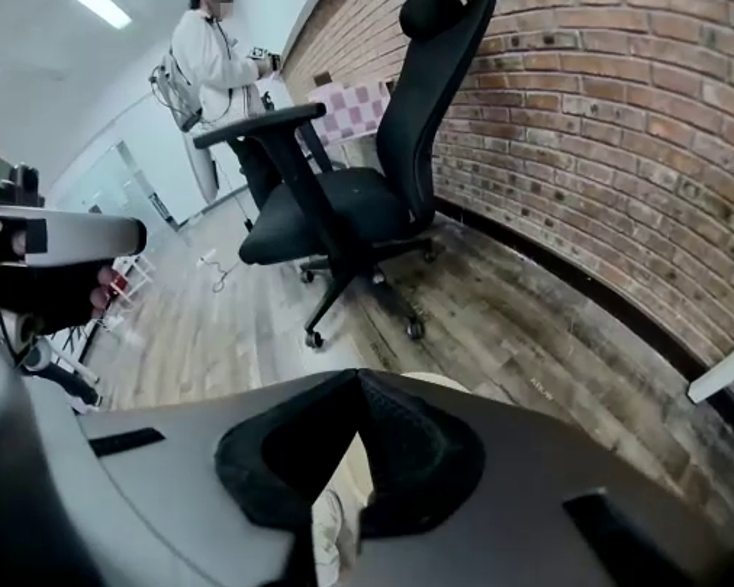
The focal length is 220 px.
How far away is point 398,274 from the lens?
3.182ft

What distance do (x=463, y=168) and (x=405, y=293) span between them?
628mm

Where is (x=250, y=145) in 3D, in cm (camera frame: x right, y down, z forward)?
(-56.2, -69.6, 82.0)

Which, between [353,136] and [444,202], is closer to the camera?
[353,136]

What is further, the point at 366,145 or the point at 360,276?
the point at 366,145

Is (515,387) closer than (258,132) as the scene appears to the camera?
No

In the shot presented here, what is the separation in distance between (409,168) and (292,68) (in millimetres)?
2800

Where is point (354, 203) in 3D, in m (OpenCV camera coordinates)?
(-0.034, -0.252, 0.578)

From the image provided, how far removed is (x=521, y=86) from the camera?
406mm

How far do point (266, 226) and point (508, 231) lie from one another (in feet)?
3.090

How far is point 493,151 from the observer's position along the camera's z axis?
66.1cm

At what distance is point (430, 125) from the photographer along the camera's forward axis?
381 millimetres

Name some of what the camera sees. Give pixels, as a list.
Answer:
- bin (344, 467)
- brick wall (646, 112)

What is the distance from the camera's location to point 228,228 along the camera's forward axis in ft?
6.737

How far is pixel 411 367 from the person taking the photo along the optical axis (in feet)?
2.299

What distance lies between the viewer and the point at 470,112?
2.047 feet

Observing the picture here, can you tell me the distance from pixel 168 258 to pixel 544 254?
11.371 feet

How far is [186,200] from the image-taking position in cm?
267.7
